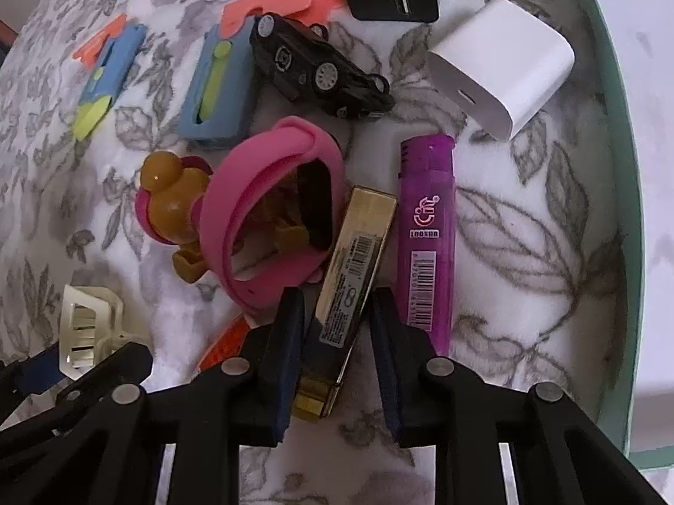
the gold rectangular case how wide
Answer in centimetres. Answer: 1.4 cm
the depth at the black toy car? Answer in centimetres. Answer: 12.2 cm
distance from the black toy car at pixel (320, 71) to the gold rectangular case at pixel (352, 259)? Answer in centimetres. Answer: 6.6 cm
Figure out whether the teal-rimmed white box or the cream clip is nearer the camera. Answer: the teal-rimmed white box
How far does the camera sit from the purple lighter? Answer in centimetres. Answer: 11.7 cm
